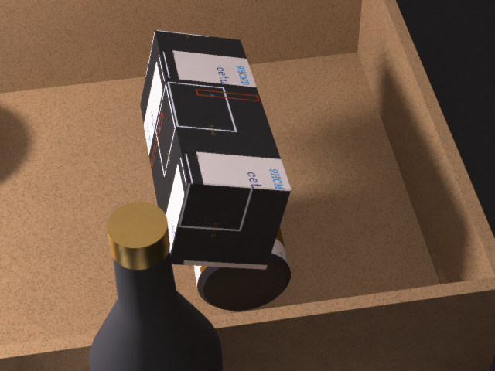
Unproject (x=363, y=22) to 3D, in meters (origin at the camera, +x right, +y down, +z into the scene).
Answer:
(0.112, -0.158, 1.013)

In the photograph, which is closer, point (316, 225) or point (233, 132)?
point (233, 132)

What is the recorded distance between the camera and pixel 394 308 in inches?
27.73

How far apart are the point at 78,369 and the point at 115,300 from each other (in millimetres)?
154

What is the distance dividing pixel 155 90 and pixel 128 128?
0.17 meters

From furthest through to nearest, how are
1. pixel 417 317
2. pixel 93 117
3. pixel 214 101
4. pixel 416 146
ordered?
pixel 93 117 > pixel 416 146 > pixel 214 101 > pixel 417 317

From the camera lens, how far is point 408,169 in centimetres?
91.0

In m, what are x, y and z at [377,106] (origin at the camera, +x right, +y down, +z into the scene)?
(0.124, -0.076, 0.999)

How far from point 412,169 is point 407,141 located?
2.5cm

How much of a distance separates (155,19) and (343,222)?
0.874ft

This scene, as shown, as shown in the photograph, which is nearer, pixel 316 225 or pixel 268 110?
pixel 316 225

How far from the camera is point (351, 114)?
3.257 ft

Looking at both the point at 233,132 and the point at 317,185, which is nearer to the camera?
the point at 233,132

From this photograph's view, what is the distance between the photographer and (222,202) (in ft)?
2.30

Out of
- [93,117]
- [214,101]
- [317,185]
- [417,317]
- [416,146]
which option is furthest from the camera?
[93,117]

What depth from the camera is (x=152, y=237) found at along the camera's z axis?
506 millimetres

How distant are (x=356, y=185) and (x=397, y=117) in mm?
71

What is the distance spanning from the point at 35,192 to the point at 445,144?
36.7 centimetres

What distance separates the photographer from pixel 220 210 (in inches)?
27.79

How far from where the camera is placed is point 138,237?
50.7cm

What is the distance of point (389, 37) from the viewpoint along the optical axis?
3.014 ft

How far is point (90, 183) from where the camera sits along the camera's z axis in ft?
3.07

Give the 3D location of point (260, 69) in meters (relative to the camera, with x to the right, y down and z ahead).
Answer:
(0.013, -0.115, 1.037)
